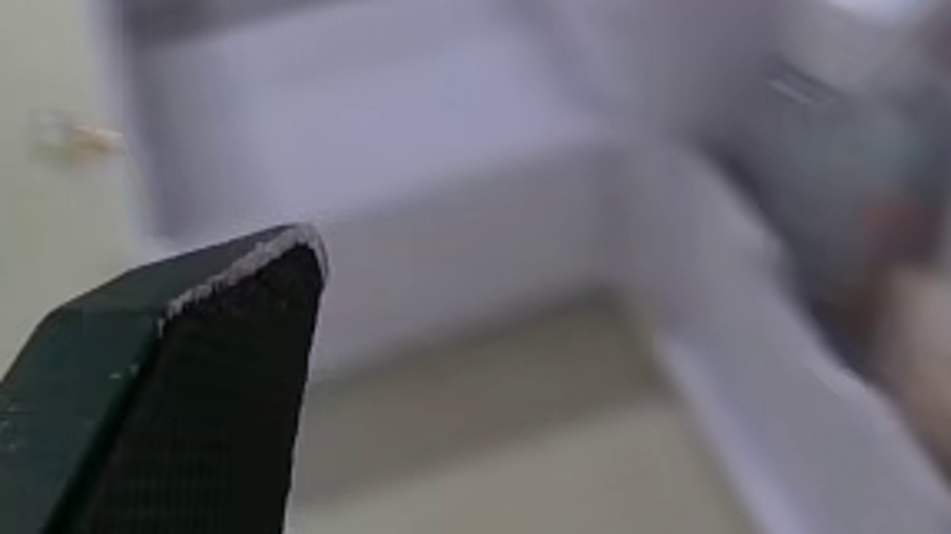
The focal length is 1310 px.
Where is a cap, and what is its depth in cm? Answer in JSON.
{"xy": [863, 4], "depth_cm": 23.2}
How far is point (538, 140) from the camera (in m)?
0.290
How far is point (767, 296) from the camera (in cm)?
25.3
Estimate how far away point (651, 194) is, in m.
0.288
